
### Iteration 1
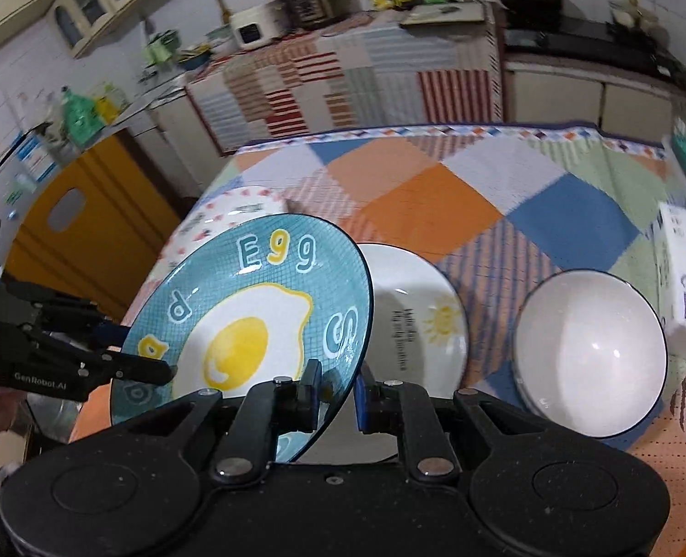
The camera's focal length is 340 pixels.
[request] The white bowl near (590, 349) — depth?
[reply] Somewhere near 20.1 centimetres.
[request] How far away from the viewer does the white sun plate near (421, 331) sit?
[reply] Its depth is about 25.2 centimetres.
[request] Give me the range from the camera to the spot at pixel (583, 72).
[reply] Around 72.3 centimetres.

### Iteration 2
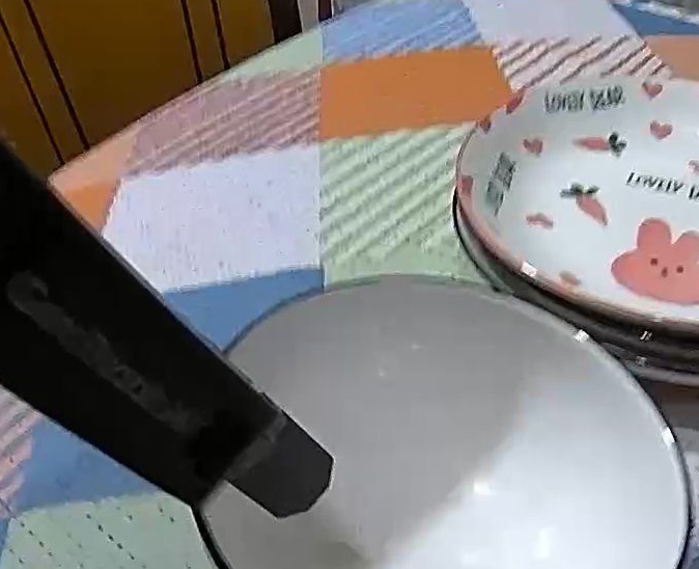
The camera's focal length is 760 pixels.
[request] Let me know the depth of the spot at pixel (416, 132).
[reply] Its depth is about 45.3 centimetres.
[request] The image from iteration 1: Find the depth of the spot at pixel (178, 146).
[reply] Estimated at 162.5 centimetres.

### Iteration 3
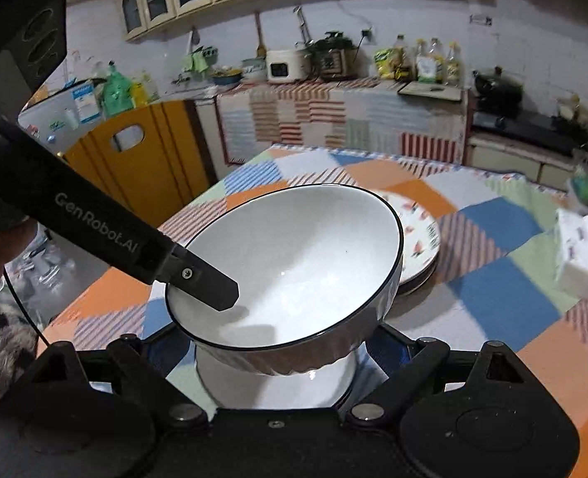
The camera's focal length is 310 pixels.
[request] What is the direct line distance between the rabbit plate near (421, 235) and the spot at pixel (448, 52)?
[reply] Straight line: 140.2 centimetres.

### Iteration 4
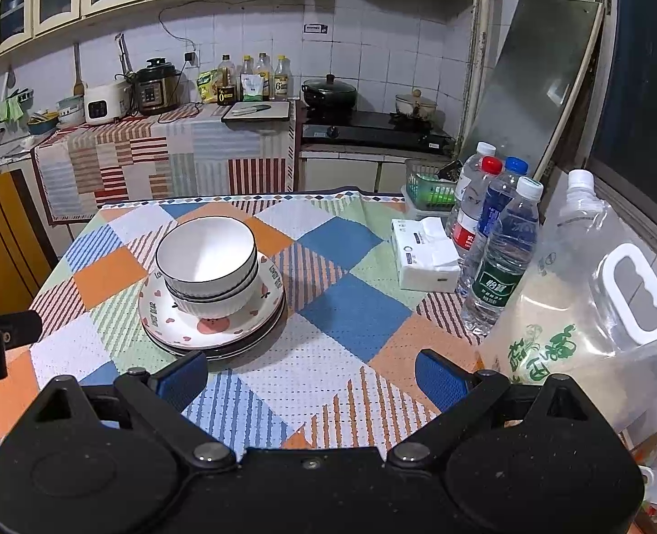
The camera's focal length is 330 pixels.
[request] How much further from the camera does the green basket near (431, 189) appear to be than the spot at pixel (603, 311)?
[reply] The green basket near (431, 189) is 37.0 centimetres farther back.
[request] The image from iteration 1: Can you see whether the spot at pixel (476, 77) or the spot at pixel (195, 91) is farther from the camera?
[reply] The spot at pixel (195, 91) is further.
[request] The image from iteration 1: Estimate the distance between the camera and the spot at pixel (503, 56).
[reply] 81.9 centimetres from the camera.
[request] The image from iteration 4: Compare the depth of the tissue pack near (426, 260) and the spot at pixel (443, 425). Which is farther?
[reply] Looks like the tissue pack near (426, 260).
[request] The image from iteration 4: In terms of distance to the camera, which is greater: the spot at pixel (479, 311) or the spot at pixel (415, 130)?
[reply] The more distant is the spot at pixel (415, 130).
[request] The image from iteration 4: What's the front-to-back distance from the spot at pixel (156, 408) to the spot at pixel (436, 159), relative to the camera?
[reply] Depth difference is 135.9 centimetres.
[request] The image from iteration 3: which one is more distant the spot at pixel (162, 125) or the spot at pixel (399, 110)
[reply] The spot at pixel (399, 110), by depth.
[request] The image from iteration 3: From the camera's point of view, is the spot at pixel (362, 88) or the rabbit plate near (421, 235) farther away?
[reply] The spot at pixel (362, 88) is farther.
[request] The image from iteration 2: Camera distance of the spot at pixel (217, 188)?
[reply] About 43.1 centimetres from the camera.
